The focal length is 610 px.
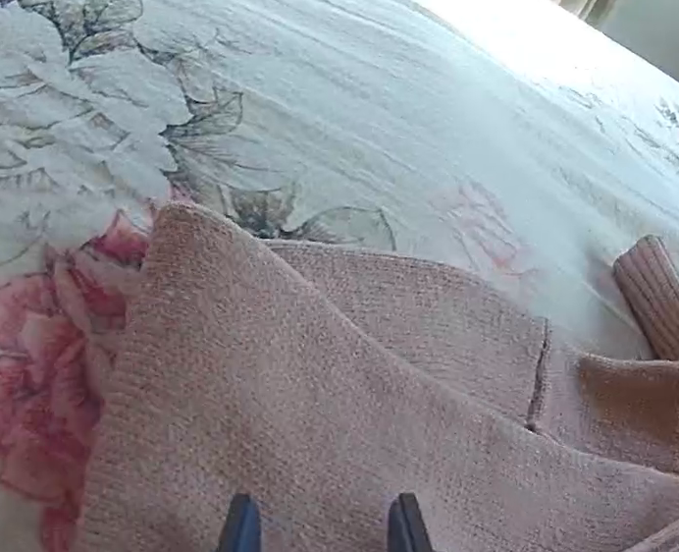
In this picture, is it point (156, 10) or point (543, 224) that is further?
point (543, 224)

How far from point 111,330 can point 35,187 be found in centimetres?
6.1

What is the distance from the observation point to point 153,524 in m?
0.121

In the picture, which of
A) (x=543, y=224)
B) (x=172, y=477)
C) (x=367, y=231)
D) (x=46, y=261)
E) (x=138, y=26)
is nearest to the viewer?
(x=172, y=477)

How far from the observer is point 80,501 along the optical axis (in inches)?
5.36

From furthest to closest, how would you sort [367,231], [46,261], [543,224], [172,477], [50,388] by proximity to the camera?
1. [543,224]
2. [367,231]
3. [46,261]
4. [50,388]
5. [172,477]

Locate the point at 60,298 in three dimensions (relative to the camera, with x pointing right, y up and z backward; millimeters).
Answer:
(-83, -5, -167)

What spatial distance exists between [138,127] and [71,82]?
3.9 cm

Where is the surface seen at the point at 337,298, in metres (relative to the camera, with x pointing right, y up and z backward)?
(-0.001, -0.008, -0.208)

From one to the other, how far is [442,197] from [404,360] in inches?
4.78

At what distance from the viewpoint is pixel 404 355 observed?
209 millimetres

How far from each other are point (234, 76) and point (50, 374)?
0.177 metres

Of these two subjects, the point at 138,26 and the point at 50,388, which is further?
the point at 138,26

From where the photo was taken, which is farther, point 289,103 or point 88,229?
point 289,103

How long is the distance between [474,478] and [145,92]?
0.199 meters

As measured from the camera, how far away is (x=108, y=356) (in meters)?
0.164

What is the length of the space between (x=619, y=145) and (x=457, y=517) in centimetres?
47.7

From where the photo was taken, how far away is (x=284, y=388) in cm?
15.5

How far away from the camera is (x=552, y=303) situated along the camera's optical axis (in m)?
0.290

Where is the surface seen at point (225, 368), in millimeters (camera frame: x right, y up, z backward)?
(-29, -23, -148)

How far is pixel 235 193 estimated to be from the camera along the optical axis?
22.6 cm

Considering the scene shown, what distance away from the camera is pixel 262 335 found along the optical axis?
0.158m

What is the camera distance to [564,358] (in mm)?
261
